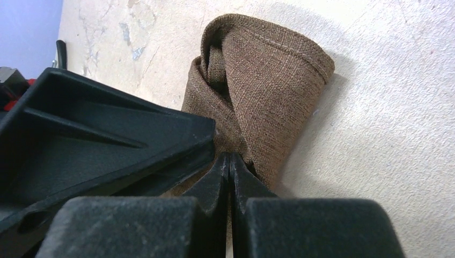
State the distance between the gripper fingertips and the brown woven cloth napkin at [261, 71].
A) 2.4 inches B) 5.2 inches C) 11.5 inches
A)
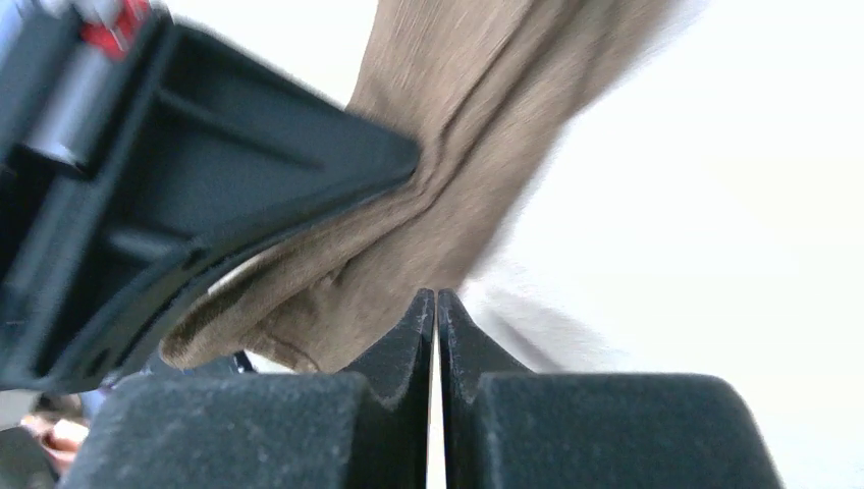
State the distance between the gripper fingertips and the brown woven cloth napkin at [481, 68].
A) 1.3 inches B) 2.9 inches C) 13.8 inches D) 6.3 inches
B)
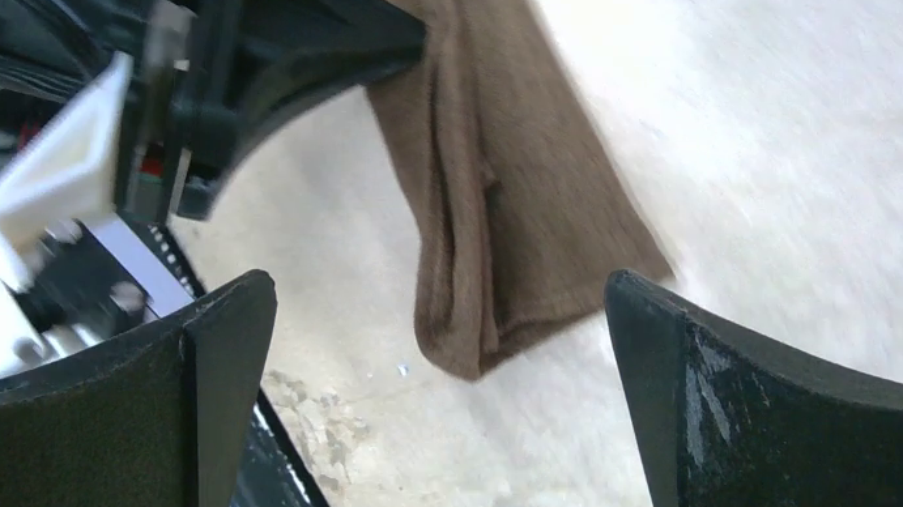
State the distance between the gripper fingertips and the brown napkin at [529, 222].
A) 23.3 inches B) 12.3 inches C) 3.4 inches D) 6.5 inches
C)
